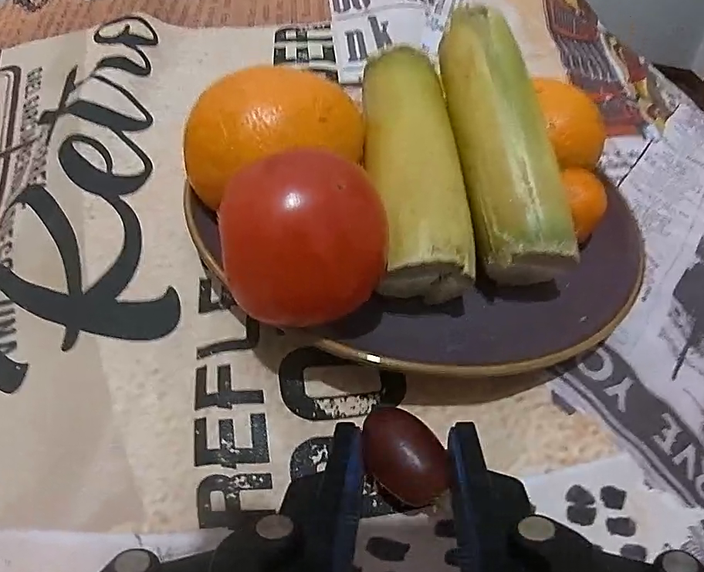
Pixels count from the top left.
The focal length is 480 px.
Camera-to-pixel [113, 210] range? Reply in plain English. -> The camera is 193 mm from pixel [113, 210].
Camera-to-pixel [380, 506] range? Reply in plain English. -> The camera is 127 mm from pixel [380, 506].
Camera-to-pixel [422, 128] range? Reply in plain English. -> The camera is 162 mm from pixel [422, 128].
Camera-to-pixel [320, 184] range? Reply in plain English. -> The camera is 117 mm from pixel [320, 184].
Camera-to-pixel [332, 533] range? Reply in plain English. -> The camera is 78 mm from pixel [332, 533].
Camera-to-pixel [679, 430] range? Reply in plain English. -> The camera is 140 mm from pixel [679, 430].
